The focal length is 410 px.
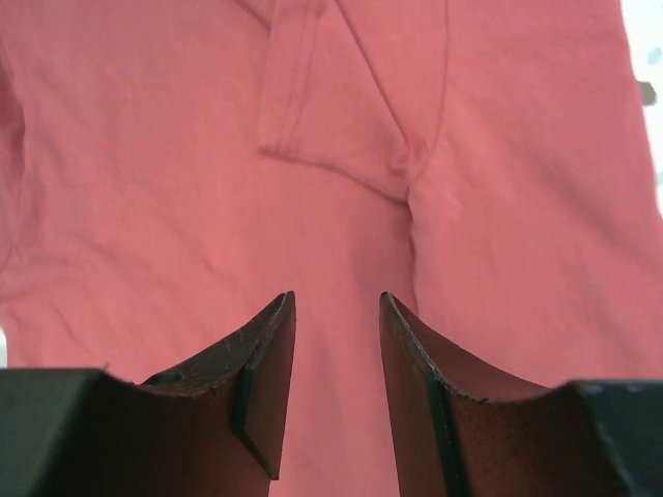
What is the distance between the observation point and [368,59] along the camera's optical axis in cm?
21.9

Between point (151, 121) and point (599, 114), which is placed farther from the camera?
point (151, 121)

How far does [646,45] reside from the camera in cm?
19.8

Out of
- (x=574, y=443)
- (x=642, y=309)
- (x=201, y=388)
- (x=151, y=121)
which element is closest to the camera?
(x=574, y=443)

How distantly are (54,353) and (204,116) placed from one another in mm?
169

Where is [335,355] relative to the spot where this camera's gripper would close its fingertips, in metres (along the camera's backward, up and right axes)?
(-0.069, -0.036, -0.001)

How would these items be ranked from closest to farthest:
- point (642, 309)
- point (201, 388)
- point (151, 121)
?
point (201, 388) < point (642, 309) < point (151, 121)

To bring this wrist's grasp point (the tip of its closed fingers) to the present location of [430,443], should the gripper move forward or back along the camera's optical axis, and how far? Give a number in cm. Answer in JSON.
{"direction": "back", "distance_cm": 8.0}

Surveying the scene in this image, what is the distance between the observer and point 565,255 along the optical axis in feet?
0.659

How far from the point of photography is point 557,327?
201 millimetres

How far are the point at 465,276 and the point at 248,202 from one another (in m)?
0.124

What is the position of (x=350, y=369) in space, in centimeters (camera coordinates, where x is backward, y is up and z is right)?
(-21.7, -6.1, 0.6)

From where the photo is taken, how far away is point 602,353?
19.7 cm

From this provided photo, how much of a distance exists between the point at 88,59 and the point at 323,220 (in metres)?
0.177

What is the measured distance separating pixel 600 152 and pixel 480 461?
0.651 ft

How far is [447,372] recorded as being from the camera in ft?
0.266

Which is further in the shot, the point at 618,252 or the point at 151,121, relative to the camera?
the point at 151,121

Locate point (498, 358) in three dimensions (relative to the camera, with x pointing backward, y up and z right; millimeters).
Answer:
(-205, -52, 80)

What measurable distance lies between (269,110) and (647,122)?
19.3 cm

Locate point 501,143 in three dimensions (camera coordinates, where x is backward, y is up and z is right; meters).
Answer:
(-0.207, 0.057, 0.083)

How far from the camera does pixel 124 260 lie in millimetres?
238

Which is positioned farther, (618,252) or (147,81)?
(147,81)

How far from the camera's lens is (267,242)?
225 millimetres

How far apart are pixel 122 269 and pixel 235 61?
13.7 cm

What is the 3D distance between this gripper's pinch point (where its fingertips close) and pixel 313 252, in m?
0.076

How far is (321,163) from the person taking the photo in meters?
0.222

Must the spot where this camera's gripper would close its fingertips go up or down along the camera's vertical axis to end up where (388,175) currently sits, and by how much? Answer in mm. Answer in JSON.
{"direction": "up", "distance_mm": 60}
